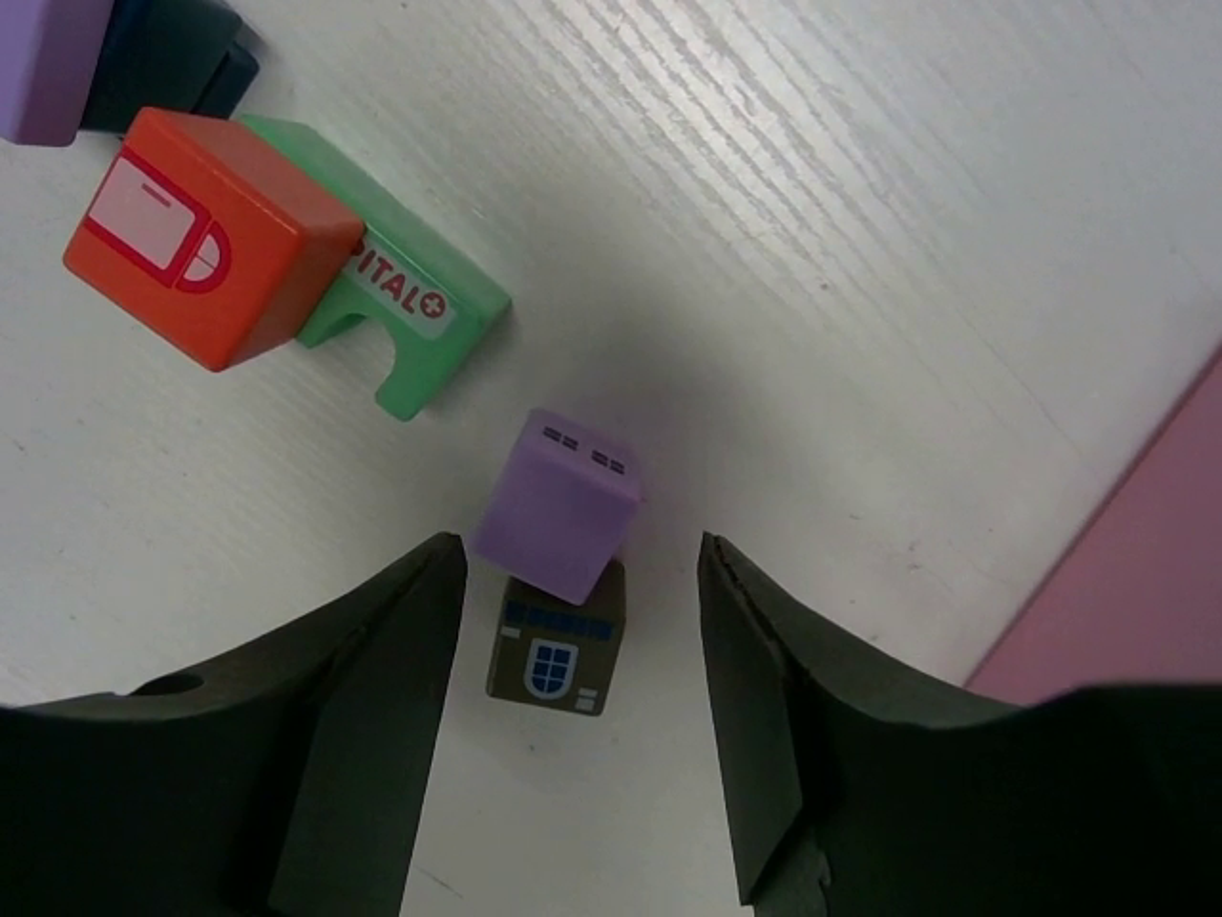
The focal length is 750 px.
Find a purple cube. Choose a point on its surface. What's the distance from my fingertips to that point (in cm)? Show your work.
Where the fingertips would meet: at (579, 553), depth ≈ 14.9 cm
Purple cube: at (566, 497), depth ≈ 16.2 cm
Ahead = object depth − fingertip depth = 16.2 − 14.9 = 1.3 cm
Right of the fingertips ≈ -0.4 cm
Down from the fingertips ≈ -1.0 cm
Straight-line distance = √(ahead² + right² + down²) = √(1.3² + (-0.4)² + (-1.0)²) = 1.7 cm
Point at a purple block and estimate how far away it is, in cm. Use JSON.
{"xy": [48, 37], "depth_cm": 10.8}
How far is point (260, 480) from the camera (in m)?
0.194
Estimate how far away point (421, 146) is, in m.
0.165
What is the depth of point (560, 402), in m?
0.185
